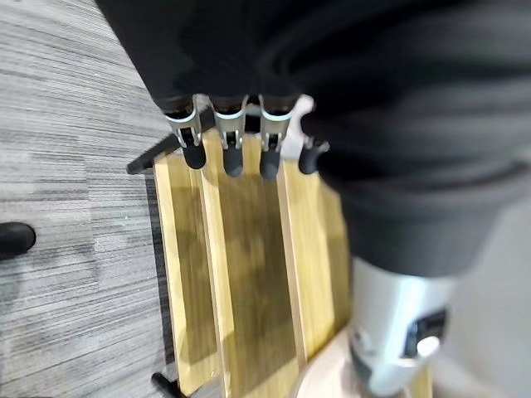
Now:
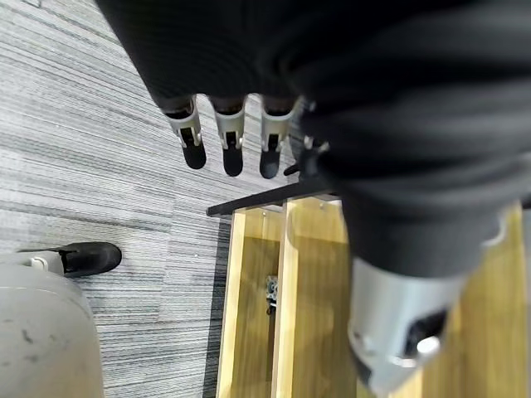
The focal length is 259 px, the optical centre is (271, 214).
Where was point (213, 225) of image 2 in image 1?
[138, 183]
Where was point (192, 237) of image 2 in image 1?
[116, 200]
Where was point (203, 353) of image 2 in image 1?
[157, 309]
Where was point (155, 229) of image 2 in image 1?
[69, 198]
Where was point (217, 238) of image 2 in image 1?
[147, 196]
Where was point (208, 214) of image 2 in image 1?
[129, 172]
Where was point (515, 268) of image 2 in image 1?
hidden
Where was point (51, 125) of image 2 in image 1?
out of view
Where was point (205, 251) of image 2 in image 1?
[136, 212]
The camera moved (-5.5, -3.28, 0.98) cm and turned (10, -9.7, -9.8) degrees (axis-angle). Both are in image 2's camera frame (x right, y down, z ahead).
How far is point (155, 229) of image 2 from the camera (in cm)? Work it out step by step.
Same point in image 1: (69, 198)
Lens distortion: small
With the camera's turn undone = (69, 198) rotated by (-10, 9.7, 9.8) degrees = (134, 215)
Parallax in x = 134 - 155 = -21 px
Pixels from centre = 134 - 271 = -137 px
Depth = (focal length * move right - pixels from centre * move ahead) / parallax = (259 * (-5.5) - (-137) * 0.98) / (-21) = (-1424.5 - (-134.26)) / (-21) = -1290.24 / (-21) = 61.4 cm
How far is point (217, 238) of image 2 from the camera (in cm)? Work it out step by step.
Same point in image 1: (147, 196)
Lens distortion: small
With the camera's turn undone = (147, 196) rotated by (-10, 9.7, 9.8) degrees = (198, 225)
Parallax in x = 198 - 217 = -19 px
Pixels from centre = 198 - 271 = -73 px
Depth = (focal length * move right - pixels from centre * move ahead) / parallax = (259 * (-5.5) - (-73) * 0.98) / (-19) = (-1424.5 - (-71.54)) / (-19) = -1352.96 / (-19) = 71.2 cm
